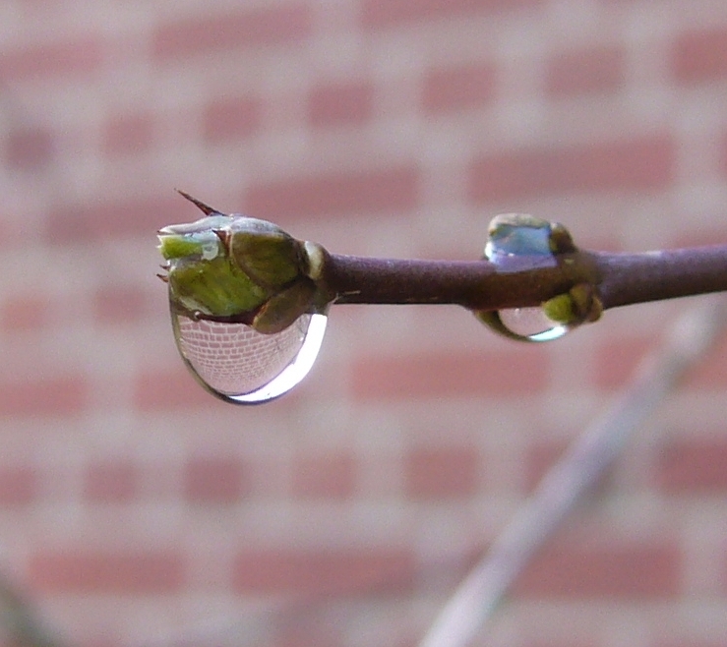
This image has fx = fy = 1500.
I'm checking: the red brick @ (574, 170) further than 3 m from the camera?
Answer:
Nope
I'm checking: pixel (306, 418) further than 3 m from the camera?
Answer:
Nope
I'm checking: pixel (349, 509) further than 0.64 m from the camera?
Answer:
Yep
